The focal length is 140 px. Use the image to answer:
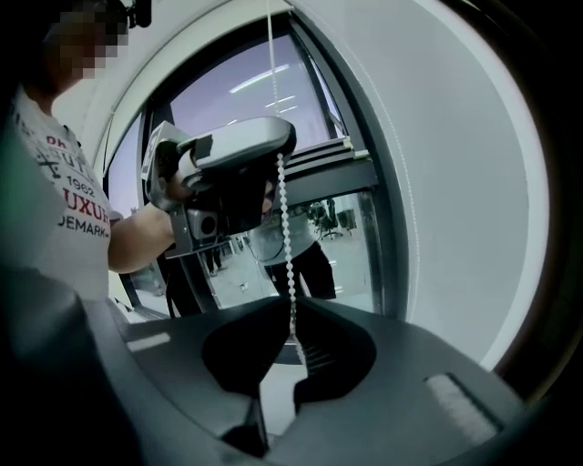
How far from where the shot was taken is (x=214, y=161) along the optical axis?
0.09 metres

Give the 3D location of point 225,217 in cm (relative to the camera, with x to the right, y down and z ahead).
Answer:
(-8.5, -1.7, 15.8)

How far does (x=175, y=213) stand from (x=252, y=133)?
0.382ft

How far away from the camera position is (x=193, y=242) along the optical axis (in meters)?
0.12

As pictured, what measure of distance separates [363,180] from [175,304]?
940 mm

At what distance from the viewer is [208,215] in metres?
0.13

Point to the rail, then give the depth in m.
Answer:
(342, 159), 0.294 m

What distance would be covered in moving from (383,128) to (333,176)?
161 millimetres

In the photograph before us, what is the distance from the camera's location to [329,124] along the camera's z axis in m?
0.43

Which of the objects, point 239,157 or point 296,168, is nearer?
point 239,157

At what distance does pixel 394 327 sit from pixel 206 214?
0.555 feet

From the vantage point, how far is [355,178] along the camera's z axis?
0.31m

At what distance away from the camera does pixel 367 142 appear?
0.28 m

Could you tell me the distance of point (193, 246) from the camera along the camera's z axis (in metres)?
0.12

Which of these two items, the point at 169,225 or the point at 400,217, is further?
the point at 400,217

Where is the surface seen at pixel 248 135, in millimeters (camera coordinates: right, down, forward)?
(-33, -69, 85)

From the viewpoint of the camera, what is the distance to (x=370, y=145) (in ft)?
0.88

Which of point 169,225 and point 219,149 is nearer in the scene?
point 219,149
